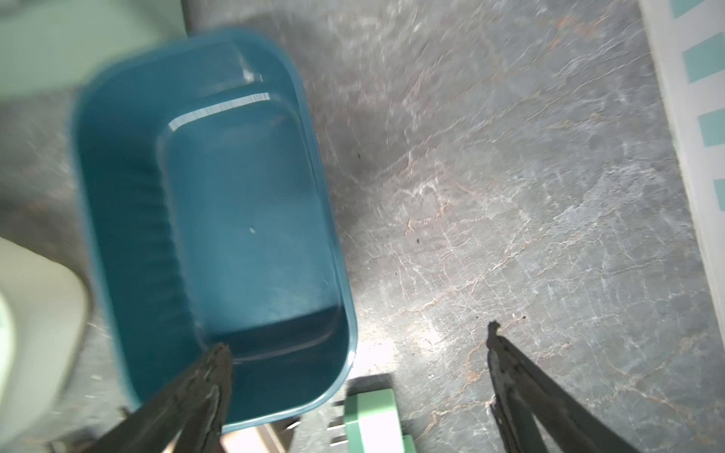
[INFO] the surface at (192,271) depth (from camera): 9 in
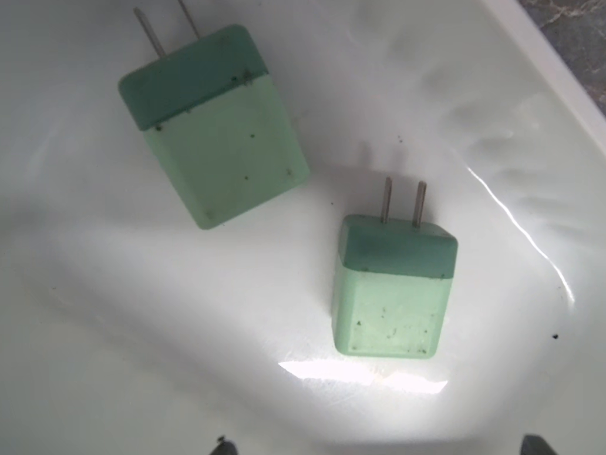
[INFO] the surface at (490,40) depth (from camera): 4 in
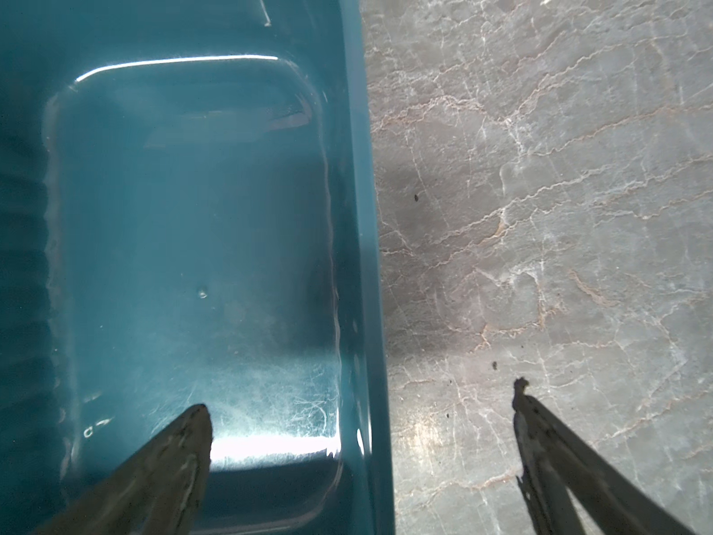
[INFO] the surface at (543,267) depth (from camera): 6 in
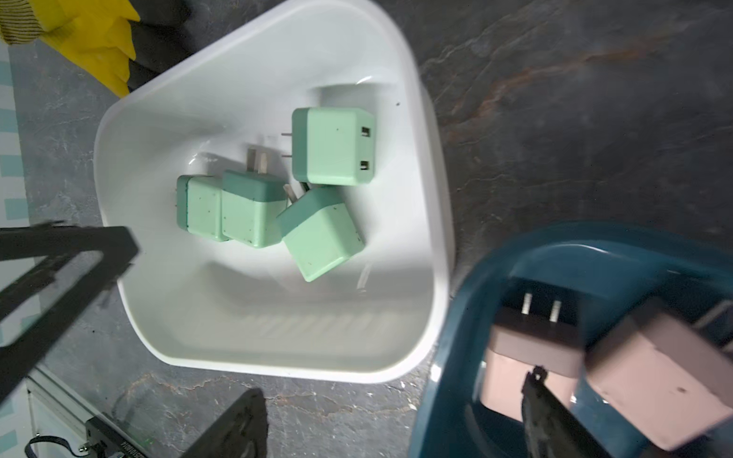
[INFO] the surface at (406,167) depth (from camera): 8 in
